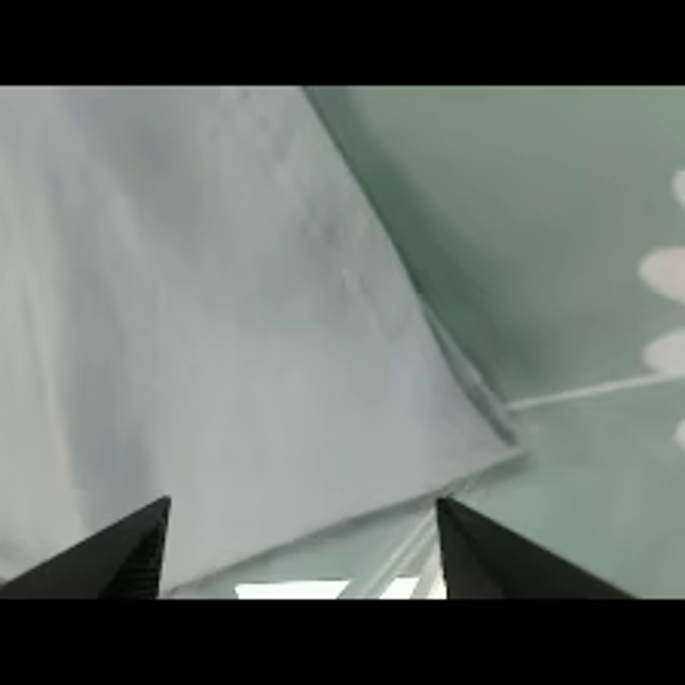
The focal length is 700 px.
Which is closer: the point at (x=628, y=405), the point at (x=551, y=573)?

point at (x=551, y=573)

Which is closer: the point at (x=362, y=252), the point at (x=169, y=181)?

point at (x=362, y=252)

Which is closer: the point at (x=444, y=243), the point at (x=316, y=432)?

point at (x=444, y=243)

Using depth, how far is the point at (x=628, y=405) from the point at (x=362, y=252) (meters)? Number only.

0.084

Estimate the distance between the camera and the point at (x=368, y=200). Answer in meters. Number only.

0.201

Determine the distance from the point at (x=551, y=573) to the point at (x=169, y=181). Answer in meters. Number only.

0.174

